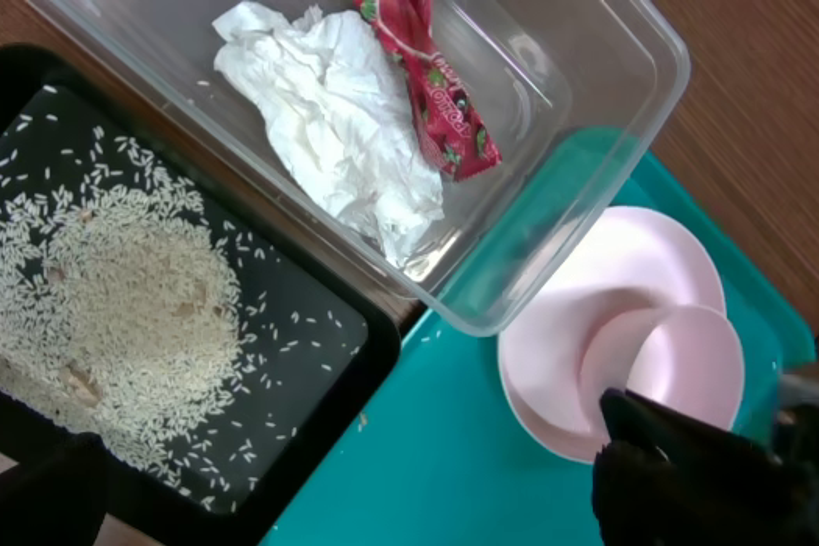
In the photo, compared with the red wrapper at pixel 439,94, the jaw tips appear lower.
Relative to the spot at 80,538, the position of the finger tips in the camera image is higher.
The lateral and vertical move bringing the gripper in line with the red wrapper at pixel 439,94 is 47 mm to the right and 42 mm up.
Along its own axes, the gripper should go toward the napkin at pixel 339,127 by 9 mm to the left and 23 mm up.
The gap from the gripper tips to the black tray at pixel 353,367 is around 250 mm.
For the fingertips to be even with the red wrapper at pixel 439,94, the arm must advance 227 mm.
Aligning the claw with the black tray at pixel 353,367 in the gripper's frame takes 1 mm to the left and 131 mm down.
